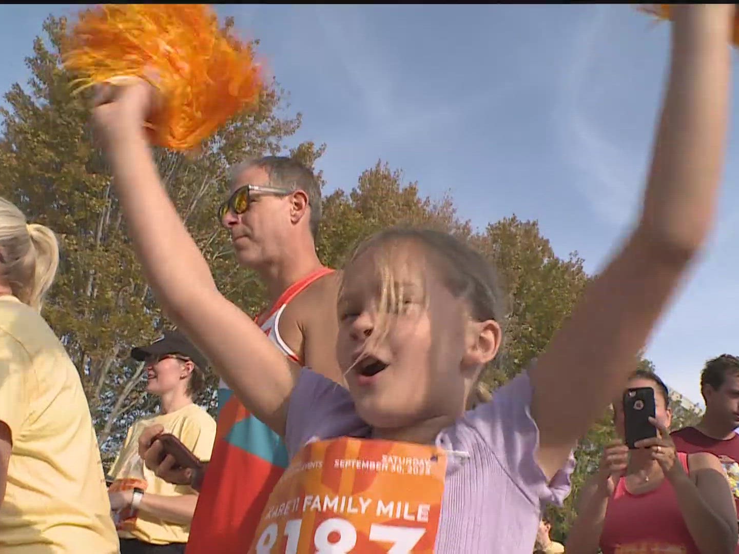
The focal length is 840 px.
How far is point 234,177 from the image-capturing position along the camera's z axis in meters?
2.99

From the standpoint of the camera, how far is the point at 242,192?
9.39ft

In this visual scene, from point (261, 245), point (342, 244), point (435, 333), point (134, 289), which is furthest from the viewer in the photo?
point (342, 244)

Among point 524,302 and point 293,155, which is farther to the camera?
point 524,302

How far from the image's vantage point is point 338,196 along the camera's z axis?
19.2 m

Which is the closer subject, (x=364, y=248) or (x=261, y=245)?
(x=364, y=248)

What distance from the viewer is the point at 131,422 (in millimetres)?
16418

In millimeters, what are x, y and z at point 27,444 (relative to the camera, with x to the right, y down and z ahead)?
(-985, 483, 2416)

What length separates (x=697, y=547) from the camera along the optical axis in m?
3.41

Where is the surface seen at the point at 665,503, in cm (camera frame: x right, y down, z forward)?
(126, 97, 361)

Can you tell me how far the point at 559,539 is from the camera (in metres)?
22.4

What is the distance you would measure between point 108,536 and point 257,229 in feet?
3.52

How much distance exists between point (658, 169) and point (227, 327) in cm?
90

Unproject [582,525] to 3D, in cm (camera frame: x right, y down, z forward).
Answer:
(98, 114, 390)

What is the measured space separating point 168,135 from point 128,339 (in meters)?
13.1

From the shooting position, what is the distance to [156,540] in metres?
4.72

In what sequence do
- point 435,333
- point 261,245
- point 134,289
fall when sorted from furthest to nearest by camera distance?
point 134,289, point 261,245, point 435,333

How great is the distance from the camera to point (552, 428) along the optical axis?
147 centimetres

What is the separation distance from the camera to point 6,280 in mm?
2838

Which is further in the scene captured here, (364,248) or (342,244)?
(342,244)

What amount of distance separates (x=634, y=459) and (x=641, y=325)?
271 cm

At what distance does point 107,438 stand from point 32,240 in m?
13.0

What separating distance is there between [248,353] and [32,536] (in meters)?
1.10
